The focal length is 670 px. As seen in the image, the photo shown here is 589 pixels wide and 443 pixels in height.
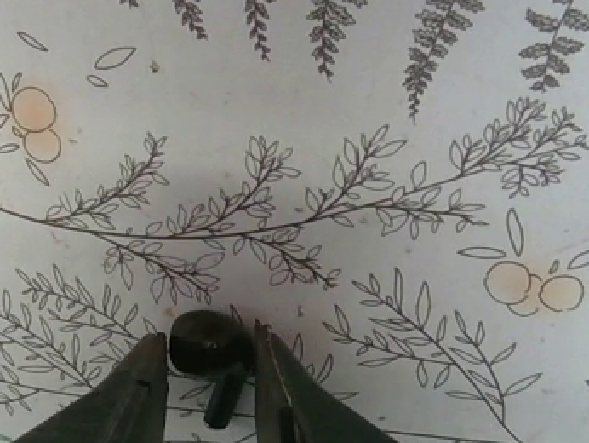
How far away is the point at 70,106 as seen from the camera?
0.14 metres

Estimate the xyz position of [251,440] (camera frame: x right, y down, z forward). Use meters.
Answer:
(-0.011, 0.053, 0.159)

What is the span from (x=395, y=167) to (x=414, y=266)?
0.02 meters

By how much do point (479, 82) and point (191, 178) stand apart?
2.31 inches

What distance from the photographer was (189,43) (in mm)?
132

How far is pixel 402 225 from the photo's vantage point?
0.14m

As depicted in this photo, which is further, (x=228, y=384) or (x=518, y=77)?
(x=228, y=384)

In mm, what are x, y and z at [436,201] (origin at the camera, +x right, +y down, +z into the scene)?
(28, -4, 137)

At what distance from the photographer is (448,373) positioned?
148 mm

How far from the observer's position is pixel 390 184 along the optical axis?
13.7 centimetres

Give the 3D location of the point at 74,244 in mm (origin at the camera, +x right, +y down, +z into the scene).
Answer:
(-50, 5, 148)

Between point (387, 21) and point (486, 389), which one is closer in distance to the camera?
point (387, 21)

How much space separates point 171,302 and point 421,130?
0.07m

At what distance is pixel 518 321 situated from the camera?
14.3 cm

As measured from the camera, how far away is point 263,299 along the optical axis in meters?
0.15

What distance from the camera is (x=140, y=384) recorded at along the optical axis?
4.20 inches

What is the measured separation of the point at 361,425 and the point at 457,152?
0.06 m

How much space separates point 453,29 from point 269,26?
0.110 feet

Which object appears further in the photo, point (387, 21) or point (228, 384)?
point (228, 384)

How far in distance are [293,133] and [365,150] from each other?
0.01 m

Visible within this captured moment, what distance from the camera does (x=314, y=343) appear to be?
0.489ft
